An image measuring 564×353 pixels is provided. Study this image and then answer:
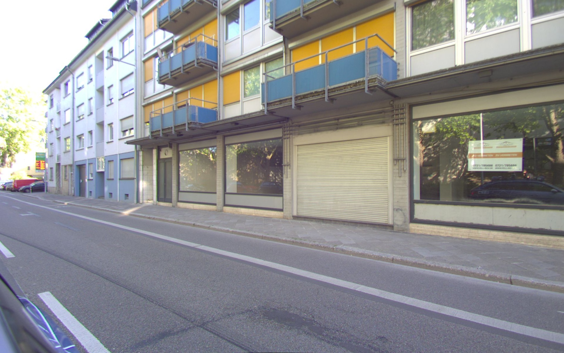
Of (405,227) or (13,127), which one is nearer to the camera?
(405,227)

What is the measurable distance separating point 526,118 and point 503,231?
3.19 m

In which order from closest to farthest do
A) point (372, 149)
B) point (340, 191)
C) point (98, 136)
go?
1. point (372, 149)
2. point (340, 191)
3. point (98, 136)

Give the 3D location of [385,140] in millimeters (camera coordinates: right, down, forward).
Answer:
(3060, -967, 8317)

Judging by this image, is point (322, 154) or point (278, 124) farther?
point (278, 124)

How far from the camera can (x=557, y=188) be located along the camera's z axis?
16036 millimetres

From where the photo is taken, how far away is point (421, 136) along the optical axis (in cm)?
834

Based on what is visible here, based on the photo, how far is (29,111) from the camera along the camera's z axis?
240 feet

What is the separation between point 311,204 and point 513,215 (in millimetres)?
5384

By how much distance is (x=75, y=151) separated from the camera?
28493 millimetres

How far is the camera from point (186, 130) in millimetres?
12355

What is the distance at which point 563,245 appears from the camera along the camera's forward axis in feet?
19.2

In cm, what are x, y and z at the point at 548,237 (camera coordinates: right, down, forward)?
(554, 123, 599)

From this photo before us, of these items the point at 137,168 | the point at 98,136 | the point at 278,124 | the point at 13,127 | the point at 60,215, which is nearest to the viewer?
the point at 278,124

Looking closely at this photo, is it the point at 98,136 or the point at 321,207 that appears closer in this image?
the point at 321,207

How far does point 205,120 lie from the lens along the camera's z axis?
42.0 ft

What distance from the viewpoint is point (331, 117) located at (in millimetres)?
9446

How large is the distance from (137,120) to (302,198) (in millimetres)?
13748

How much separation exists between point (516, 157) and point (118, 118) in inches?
885

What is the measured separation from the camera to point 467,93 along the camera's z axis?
7.05 m

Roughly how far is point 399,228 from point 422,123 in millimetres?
2896

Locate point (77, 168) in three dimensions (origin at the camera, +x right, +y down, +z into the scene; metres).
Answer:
(-19.61, -0.68, 28.77)

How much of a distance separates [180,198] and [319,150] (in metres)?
9.00
